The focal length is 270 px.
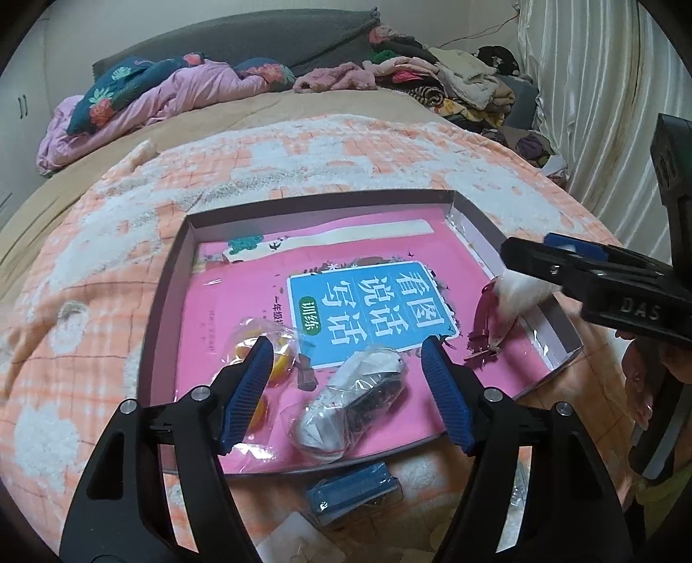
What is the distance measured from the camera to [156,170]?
1.322ft

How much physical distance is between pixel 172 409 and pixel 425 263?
0.23m

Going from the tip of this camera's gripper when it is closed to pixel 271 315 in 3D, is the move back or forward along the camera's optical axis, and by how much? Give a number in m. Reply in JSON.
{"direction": "forward", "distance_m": 0.063}

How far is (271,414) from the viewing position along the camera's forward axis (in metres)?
0.14

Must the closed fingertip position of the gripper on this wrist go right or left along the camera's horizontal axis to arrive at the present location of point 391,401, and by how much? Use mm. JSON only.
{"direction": "right", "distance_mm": 26}

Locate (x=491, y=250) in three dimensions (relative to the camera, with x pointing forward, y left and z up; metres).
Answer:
(0.245, -0.151, 0.026)

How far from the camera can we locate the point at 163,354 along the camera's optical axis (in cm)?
14.6

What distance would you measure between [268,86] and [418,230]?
1283 millimetres

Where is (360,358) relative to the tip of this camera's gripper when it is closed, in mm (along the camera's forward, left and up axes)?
(14, -9, -12)

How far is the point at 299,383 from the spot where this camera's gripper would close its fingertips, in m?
0.05

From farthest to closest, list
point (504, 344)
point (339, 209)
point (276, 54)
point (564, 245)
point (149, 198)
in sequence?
point (276, 54) → point (149, 198) → point (339, 209) → point (504, 344) → point (564, 245)

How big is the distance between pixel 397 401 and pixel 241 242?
0.20 metres

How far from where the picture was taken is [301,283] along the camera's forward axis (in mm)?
215

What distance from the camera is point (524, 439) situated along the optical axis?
57mm

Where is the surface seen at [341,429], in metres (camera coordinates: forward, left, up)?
(0.121, 0.002, -0.079)

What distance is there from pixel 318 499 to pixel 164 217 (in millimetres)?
341

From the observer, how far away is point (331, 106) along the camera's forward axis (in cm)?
78.0

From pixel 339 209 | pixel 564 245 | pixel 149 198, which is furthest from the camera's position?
pixel 149 198

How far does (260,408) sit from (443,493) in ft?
0.41

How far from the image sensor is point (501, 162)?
0.48 m

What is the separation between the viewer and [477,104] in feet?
3.97

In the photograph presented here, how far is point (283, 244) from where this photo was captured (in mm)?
254

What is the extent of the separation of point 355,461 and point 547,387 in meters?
0.17

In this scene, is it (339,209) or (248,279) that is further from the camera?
(339,209)

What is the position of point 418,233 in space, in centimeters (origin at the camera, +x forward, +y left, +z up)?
(28.0, -8.0, 4.6)

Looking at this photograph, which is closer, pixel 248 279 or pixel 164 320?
pixel 164 320

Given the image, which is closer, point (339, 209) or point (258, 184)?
point (339, 209)
